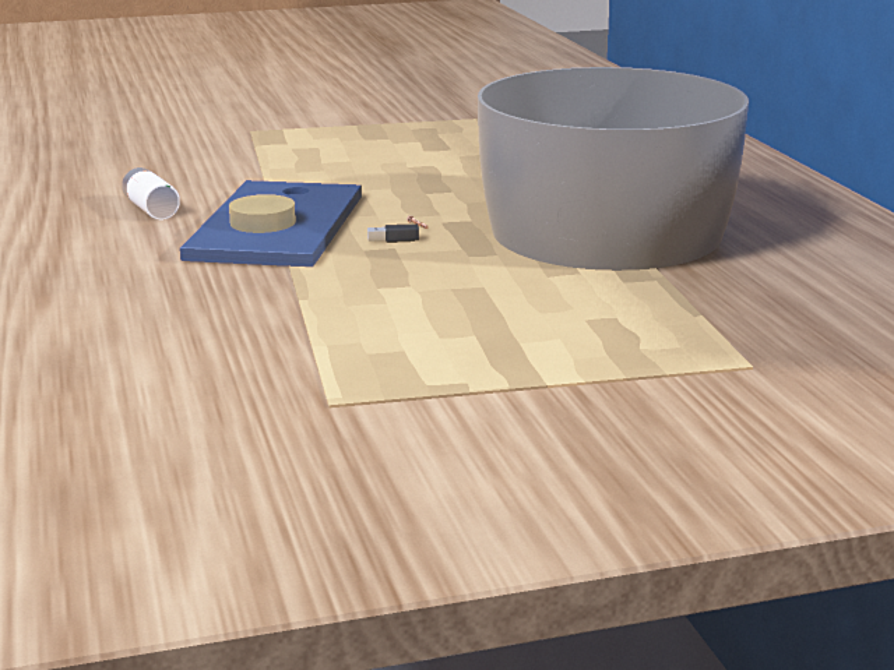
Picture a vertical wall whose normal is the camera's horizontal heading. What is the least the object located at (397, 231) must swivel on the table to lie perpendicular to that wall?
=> 82 degrees
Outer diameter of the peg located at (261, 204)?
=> 4.4 cm
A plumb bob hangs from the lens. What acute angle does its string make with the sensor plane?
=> 23 degrees
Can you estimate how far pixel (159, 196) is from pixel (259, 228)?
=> 9.9 cm
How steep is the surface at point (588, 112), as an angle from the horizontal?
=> 87 degrees
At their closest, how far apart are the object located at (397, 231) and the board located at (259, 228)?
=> 2.4 cm
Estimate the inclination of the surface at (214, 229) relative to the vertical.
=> 90 degrees
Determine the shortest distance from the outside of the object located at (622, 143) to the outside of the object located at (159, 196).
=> 21.8 cm
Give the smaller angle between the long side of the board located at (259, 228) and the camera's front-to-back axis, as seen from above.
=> 9 degrees
